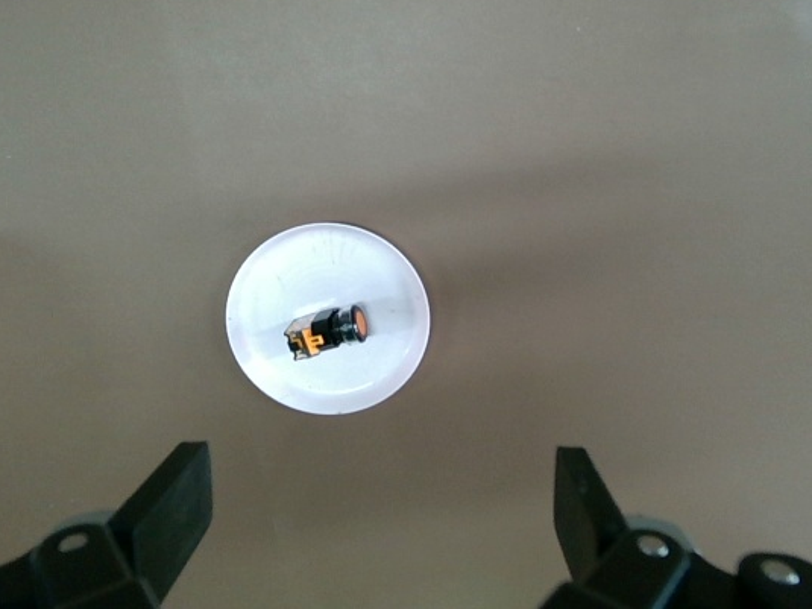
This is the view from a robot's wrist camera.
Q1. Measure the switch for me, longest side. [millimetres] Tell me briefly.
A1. Probably 73 mm.

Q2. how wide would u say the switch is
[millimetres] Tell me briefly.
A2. Approximately 34 mm.

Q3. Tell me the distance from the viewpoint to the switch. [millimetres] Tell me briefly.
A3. Estimated at 518 mm.

